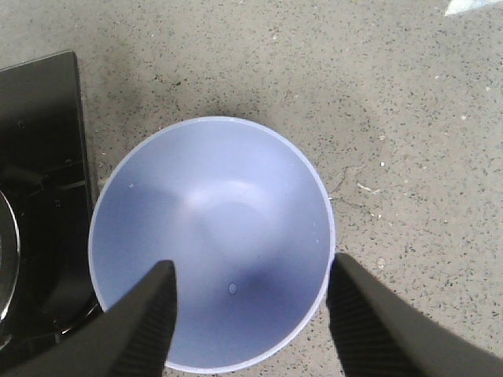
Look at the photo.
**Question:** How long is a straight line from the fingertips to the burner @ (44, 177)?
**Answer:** Measured at the fingertips, my distance to the burner @ (44, 177) is 28.7cm.

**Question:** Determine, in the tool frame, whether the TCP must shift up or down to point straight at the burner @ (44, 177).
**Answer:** In the end effector's frame, the vertical direction toward the burner @ (44, 177) is down.

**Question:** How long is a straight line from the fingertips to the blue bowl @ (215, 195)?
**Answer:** Measured at the fingertips, my distance to the blue bowl @ (215, 195) is 19.3cm.

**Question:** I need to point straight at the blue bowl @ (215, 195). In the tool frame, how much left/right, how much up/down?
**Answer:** Aligning the claw with the blue bowl @ (215, 195) in the gripper's frame takes 2.9cm to the left and 4.9cm down.

